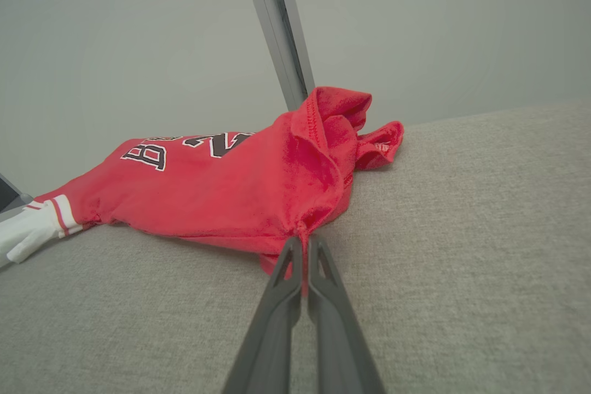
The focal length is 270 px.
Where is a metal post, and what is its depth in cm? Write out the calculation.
Location: (283, 49)
Edge pixels: (270, 55), (305, 44)
Span in pixels = √((305 − 270)² + (55 − 44)²) = 37 px
Actual span ≈ 6.8 cm
Distance = focal length × actual span ÷ span in pixels = 270 × 6.8 ÷ 37 = 49.6 cm
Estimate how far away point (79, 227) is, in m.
0.258
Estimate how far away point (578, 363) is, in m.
0.083
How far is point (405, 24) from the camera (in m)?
0.429
